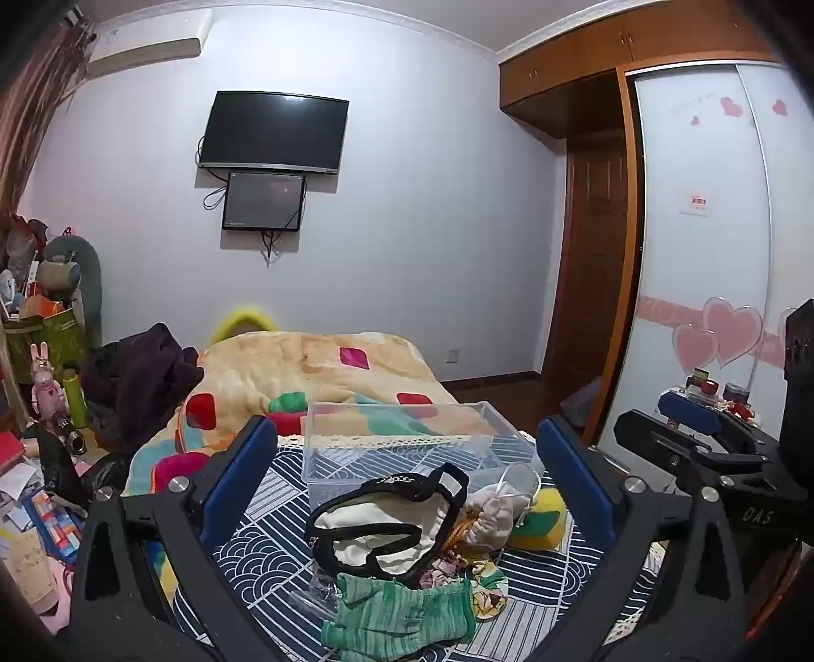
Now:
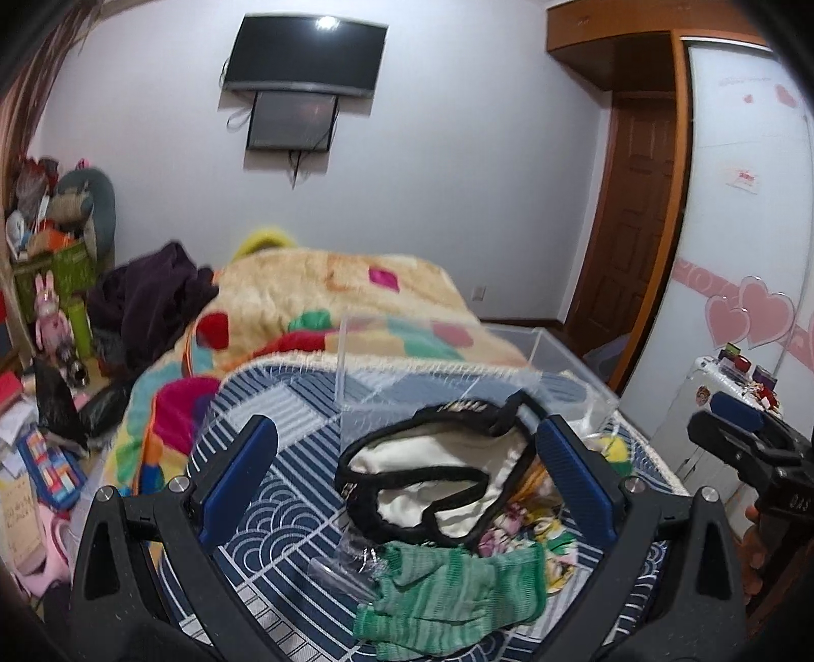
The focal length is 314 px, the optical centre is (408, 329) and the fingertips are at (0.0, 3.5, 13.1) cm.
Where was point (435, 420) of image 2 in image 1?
[375, 491]
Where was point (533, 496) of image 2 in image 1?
[463, 544]
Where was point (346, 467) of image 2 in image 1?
[312, 526]
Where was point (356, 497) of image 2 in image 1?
[318, 546]
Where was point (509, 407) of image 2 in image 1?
[433, 478]
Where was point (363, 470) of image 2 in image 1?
[324, 527]
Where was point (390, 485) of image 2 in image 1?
[343, 537]
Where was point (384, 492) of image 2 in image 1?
[338, 542]
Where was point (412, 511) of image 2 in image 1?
[360, 555]
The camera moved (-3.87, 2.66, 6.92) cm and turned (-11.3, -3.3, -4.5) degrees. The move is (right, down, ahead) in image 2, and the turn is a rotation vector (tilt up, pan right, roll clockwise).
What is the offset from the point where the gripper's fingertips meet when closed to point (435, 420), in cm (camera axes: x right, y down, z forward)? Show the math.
Same point in image 1: (375, 491)
Lens distortion: too large to triangulate
Estimated depth ≈ 18.6 cm
Right of the camera ≈ 1.7 cm
Down from the camera ≈ 5.6 cm
Offset = (right, down, depth) − fingertips = (1.7, 5.6, 18.6) − (0.0, 3.5, 13.1) = (1.7, 2.1, 5.5) cm
Is that point where the fingertips would close? no
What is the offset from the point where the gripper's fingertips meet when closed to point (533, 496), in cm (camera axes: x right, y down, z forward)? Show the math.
Same point in image 1: (463, 544)
Lens distortion: too large to triangulate
Estimated depth ≈ 18.6 cm
Right of the camera ≈ 8.9 cm
Down from the camera ≈ 11.8 cm
Offset = (right, down, depth) − fingertips = (8.9, 11.8, 18.6) − (0.0, 3.5, 13.1) = (8.9, 8.3, 5.5) cm
Is that point where the fingertips would close? no
